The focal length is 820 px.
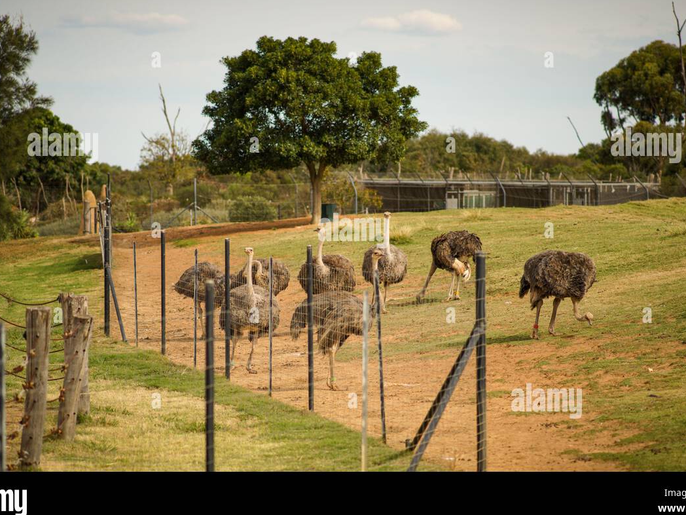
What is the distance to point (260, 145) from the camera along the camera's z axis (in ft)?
115

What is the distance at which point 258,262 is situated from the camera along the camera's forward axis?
53.8 ft

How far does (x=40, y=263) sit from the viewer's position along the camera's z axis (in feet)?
108

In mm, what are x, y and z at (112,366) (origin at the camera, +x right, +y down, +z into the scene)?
(-4194, 1987, 15068)

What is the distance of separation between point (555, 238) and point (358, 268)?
6.16 metres

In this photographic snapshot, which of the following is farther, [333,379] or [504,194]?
[504,194]

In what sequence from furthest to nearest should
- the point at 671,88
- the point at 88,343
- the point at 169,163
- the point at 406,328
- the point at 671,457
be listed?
the point at 671,88 > the point at 169,163 > the point at 406,328 > the point at 88,343 > the point at 671,457

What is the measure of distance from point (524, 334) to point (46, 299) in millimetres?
15021

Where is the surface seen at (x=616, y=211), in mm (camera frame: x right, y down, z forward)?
(10815, -1822, 32406)

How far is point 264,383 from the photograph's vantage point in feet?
44.8

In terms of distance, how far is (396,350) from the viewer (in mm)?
15199

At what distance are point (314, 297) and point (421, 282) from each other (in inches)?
361

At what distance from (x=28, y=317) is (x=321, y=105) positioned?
2693 cm

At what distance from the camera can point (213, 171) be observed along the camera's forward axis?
36.8 metres

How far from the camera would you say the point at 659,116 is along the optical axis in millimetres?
75204

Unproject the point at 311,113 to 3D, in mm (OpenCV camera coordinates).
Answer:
(-1336, -6053, 34770)

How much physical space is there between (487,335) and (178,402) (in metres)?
6.26

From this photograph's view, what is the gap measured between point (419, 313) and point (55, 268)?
17754 mm

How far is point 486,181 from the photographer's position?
46205 mm

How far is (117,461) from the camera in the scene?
9.15 metres

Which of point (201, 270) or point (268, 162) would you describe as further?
point (268, 162)

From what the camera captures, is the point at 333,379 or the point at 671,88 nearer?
the point at 333,379

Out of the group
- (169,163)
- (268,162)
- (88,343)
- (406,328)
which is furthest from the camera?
(169,163)
